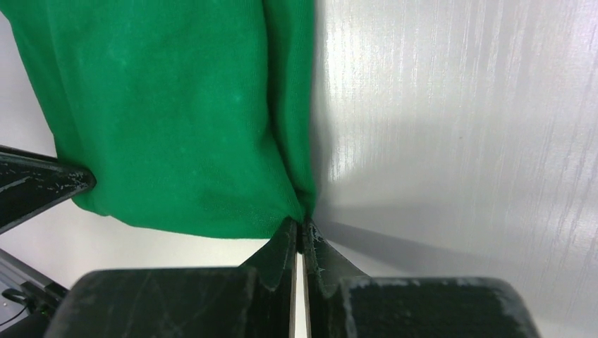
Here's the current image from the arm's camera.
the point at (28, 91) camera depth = 25.2 centimeters.
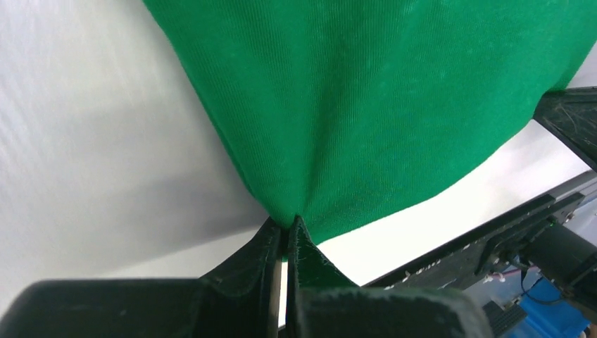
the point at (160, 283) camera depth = 3.3 centimeters.
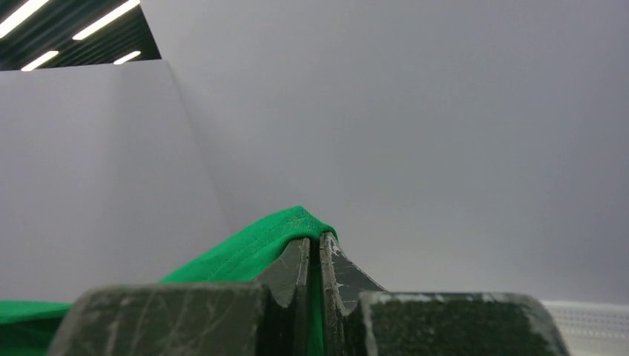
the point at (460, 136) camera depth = 72.0 centimeters.
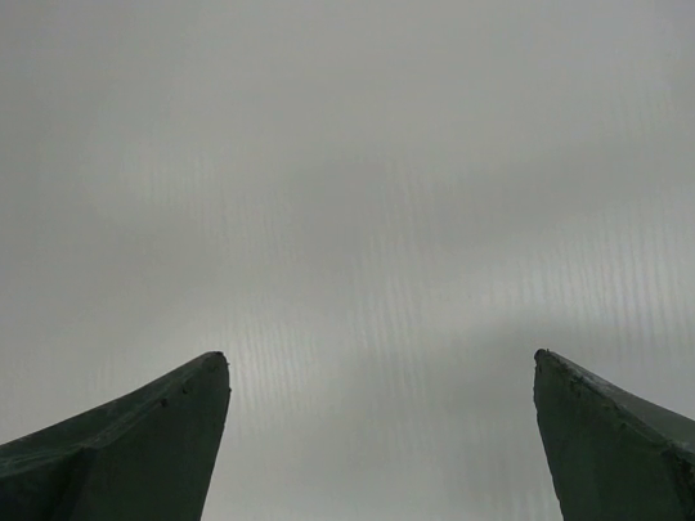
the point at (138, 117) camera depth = 30.3 centimeters.
